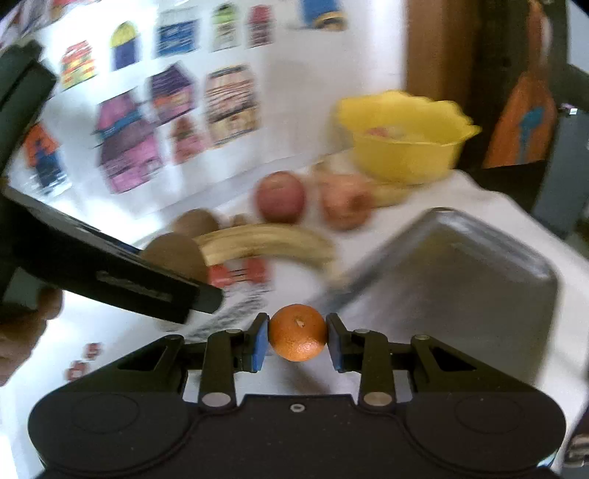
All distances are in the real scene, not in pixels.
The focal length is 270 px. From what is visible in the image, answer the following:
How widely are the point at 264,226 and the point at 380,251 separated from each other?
0.122 metres

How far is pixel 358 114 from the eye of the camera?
1.401ft

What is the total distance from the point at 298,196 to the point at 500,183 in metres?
0.859

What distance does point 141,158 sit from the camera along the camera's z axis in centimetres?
26.7

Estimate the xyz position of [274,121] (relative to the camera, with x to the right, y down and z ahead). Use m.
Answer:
(-0.032, -0.192, 0.370)

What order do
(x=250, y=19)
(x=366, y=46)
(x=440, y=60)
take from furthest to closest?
1. (x=366, y=46)
2. (x=440, y=60)
3. (x=250, y=19)

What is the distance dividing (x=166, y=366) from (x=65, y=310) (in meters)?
0.295

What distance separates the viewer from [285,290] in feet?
0.853

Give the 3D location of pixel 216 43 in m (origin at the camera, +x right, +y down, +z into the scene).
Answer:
(-0.096, -0.252, 0.250)

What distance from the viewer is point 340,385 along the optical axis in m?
0.185

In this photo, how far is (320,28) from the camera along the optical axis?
323 millimetres

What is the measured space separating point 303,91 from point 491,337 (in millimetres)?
408

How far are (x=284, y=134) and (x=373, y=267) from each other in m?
0.254

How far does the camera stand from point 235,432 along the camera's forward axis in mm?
46

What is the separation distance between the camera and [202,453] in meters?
0.039

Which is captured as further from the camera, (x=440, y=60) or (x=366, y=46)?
(x=366, y=46)

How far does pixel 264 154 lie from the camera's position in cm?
38.8

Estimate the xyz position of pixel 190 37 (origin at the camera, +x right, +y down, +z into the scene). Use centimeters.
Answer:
(-12.2, -24.6, 22.4)

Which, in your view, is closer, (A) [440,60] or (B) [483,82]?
(A) [440,60]

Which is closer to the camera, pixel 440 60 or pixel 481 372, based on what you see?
pixel 481 372

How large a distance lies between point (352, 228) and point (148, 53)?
0.307 m

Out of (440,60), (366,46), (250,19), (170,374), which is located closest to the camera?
(170,374)

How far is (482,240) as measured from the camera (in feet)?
0.959
